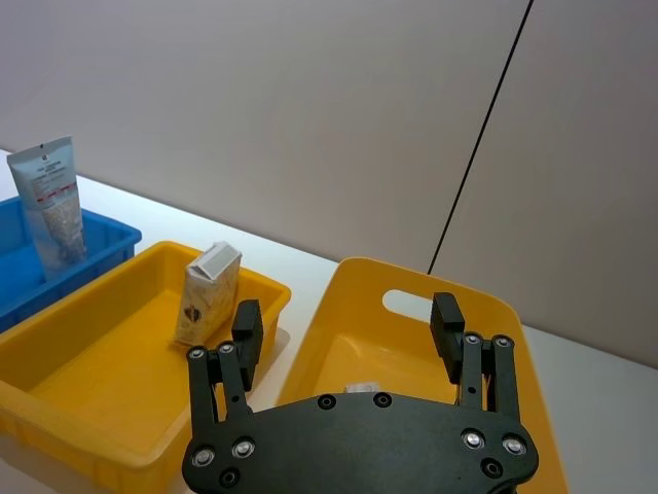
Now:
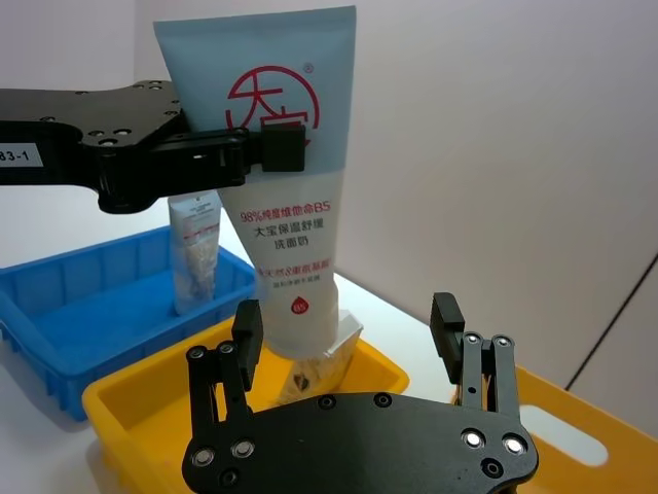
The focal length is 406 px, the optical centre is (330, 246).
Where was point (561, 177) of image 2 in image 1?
[394, 99]
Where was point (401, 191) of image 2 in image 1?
[261, 130]
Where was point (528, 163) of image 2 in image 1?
[366, 89]
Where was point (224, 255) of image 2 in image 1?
[90, 217]
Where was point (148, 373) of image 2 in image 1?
[29, 335]
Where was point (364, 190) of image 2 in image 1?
[226, 134]
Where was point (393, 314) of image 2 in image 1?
[274, 247]
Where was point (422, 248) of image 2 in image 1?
[289, 182]
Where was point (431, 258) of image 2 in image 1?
[299, 190]
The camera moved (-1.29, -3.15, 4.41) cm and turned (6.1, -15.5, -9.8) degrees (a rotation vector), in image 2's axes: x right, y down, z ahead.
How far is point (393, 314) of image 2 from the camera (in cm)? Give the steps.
Match in image 1: (274, 247)
Lens distortion: small
Corrected for the turn = (274, 247) rotated by (-6.1, 15.5, 9.8) degrees = (381, 290)
Shift in y = 290 - 314 = -24 px
Pixels from centre = 290 - 246 = 44 px
Depth = (focal length * move down - pixels from centre * move ahead) / shift = (406 * (-3.15) - 44 * 4.41) / (-24) = (-1278.9 - 194.04) / (-24) = -1472.94 / (-24) = 61.4 cm
